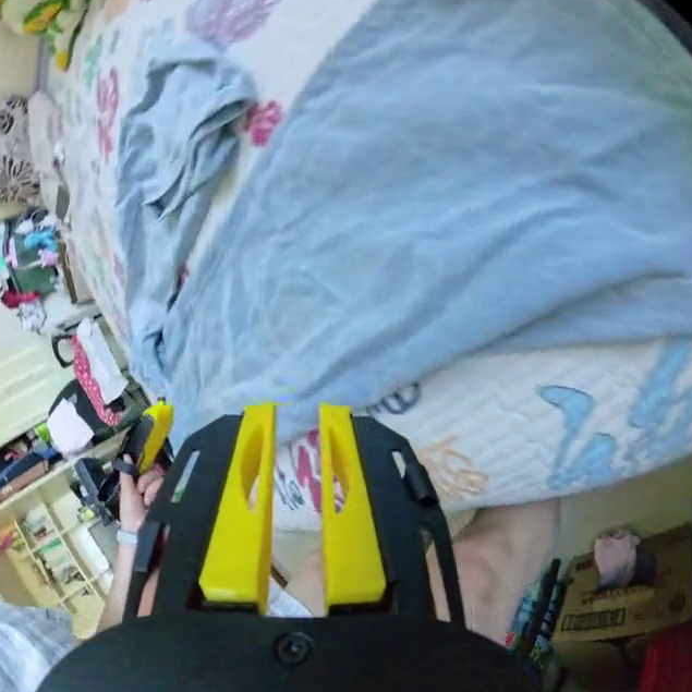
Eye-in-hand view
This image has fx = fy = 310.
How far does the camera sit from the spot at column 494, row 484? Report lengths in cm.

21 cm

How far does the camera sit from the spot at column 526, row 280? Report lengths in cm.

16 cm

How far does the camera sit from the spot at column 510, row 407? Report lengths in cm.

19 cm

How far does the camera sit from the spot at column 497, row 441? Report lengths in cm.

20 cm

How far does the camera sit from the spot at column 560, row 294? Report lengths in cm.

15 cm

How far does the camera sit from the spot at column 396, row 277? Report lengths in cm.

21 cm

